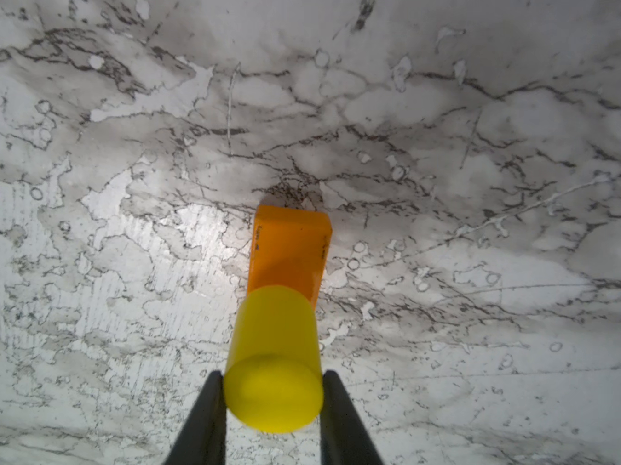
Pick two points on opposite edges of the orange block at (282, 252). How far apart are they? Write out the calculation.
Real span ≈ 2.8 cm
Opposite edges: (252, 246), (325, 261)
Span in pixels = √((325 − 252)² + (261 − 246)²) = 75 px
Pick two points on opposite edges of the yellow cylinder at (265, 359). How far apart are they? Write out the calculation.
Real span ≈ 2.6 cm
Opposite edges: (227, 363), (319, 355)
Span in pixels = √((319 − 227)² + (363 − 355)²) = 92 px
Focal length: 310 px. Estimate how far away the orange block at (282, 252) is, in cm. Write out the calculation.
Distance from the camera = focal length × real span ÷ span in pixels = 310 × 2.8 ÷ 75 = 11.6 cm
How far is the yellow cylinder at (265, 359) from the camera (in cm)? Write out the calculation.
Distance from the camera = focal length × real span ÷ span in pixels = 310 × 2.6 ÷ 92 = 8.8 cm
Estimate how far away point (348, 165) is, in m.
0.116
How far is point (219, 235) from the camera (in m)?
0.130
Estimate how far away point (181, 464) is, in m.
0.061
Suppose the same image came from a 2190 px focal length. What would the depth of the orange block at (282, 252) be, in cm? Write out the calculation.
Distance from the camera = focal length × real span ÷ span in pixels = 2190 × 2.8 ÷ 75 = 81.8 cm
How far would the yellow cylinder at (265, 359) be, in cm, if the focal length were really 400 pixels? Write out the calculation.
Distance from the camera = focal length × real span ÷ span in pixels = 400 × 2.6 ÷ 92 = 11.3 cm
